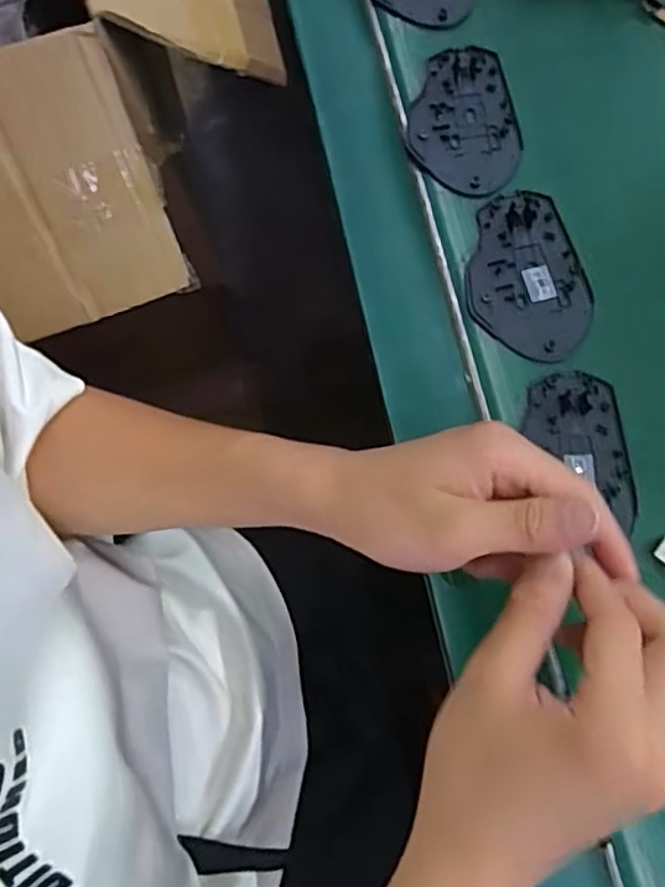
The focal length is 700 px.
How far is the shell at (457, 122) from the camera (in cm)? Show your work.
Edges: (469, 46), (469, 198)
Actual size ~ 10.2 cm
Apparent size = 198 - 46 = 152 px
Depth = focal length * actual size / apparent size = 700 * 10.2 / 152 = 47.0 cm
